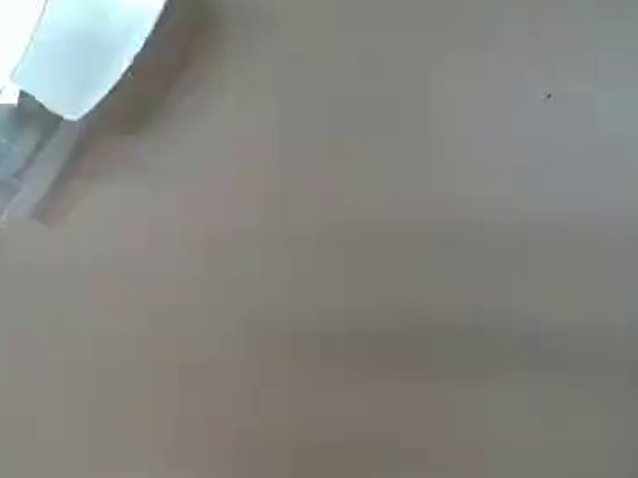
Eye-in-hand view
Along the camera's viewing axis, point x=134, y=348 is 619 millimeters out.
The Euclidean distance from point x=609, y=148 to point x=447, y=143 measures 143 millimeters.
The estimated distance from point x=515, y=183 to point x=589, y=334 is 161 millimeters.
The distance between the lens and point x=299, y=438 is 645 millimeters.
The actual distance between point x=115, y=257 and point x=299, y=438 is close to 246 millimeters.
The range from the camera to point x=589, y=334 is 663 millimeters.
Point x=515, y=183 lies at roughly 640 millimeters from the camera.
